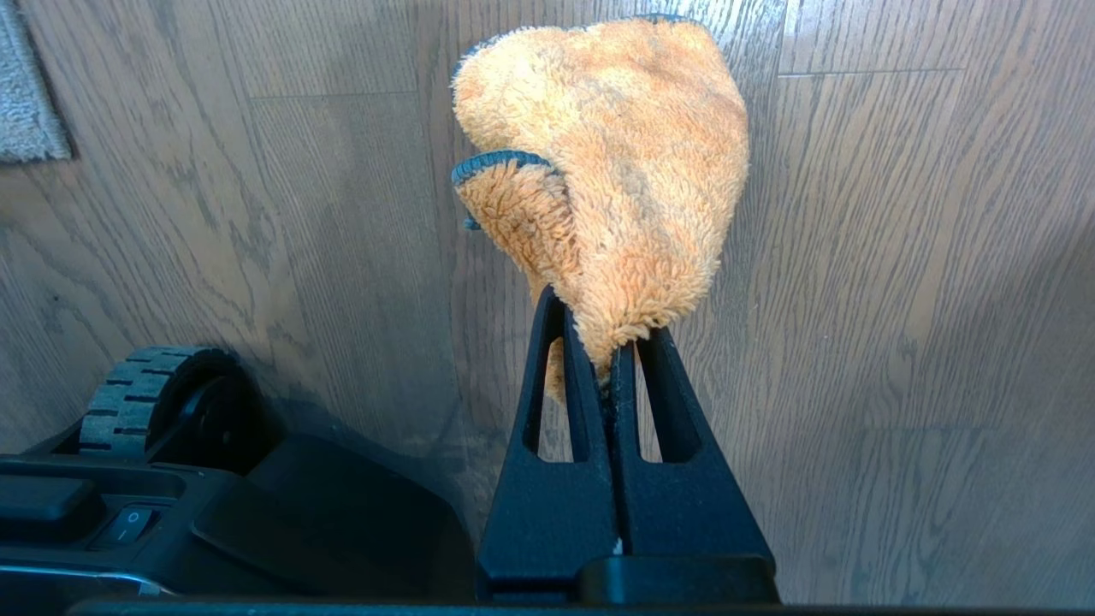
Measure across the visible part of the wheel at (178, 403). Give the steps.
True size ≈ 13.8 cm
Edges: (93, 397), (260, 410)
Apparent size = √((260 - 93)² + (410 - 397)²) = 168 px
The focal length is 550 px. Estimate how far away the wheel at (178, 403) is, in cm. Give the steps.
Depth = focal length · true size / apparent size = 550 · 13.8 / 168 = 45.2 cm
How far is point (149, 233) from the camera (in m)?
0.461
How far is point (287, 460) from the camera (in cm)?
44.8
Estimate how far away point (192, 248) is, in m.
0.465
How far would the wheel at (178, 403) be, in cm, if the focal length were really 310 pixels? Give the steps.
Depth = focal length · true size / apparent size = 310 · 13.8 / 168 = 25.5 cm
